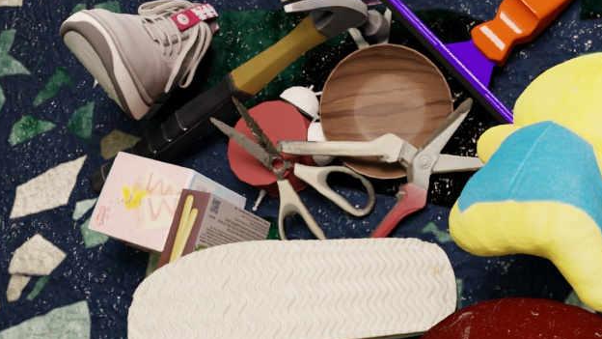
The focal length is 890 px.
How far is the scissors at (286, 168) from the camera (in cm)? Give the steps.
Edges: (211, 118), (367, 214)
Actual span parallel to the image plane: about 16.5 cm
Apparent span = sqrt((367 - 211)^2 + (214 - 118)^2) = 183 px
Distance from the camera = focal length * actual span / apparent span = 890 * 16.5 / 183 = 80.2 cm
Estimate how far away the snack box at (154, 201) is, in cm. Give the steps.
Edges: (114, 159), (243, 208)
Actual span parallel to the image plane: about 13.0 cm
Apparent span = sqrt((243 - 114)^2 + (208 - 159)^2) = 138 px
Distance from the camera = focal length * actual span / apparent span = 890 * 13.0 / 138 = 83.8 cm
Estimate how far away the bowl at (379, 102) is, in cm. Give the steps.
Edges: (426, 56), (346, 164)
Actual span parallel to the image plane: about 12.1 cm
Apparent span = sqrt((426 - 346)^2 + (164 - 56)^2) = 134 px
Distance from the camera = focal length * actual span / apparent span = 890 * 12.1 / 134 = 80.4 cm
